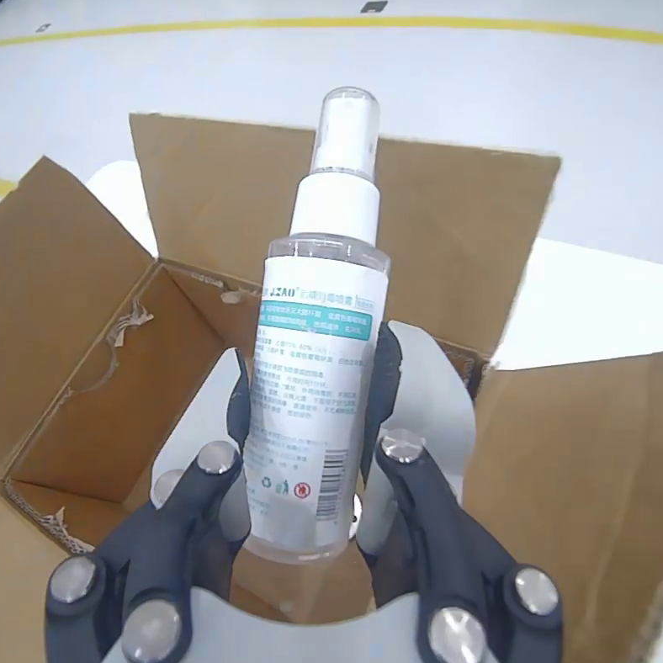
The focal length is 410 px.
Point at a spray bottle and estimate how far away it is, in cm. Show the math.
Location: (326, 277)
Opposite edges: (290, 562), (349, 87)
Apparent span = √((349 - 290)² + (562 - 87)²) = 479 px
Actual span ≈ 14.4 cm
Distance from the camera = focal length × actual span / apparent span = 410 × 14.4 / 479 = 12.3 cm
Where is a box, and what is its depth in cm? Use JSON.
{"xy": [76, 345], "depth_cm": 33.6}
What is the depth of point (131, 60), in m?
2.230
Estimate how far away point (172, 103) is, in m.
1.936
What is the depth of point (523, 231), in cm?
21.0
